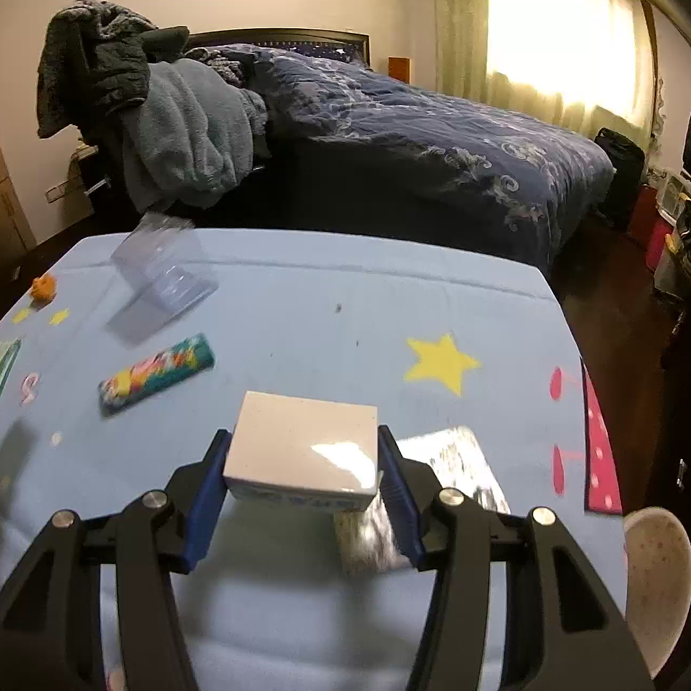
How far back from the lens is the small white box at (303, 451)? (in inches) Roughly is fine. 4
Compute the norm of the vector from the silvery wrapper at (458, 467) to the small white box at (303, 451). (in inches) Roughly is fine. 3
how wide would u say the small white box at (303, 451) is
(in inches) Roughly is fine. 2
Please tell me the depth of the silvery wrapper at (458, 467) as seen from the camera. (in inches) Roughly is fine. 5
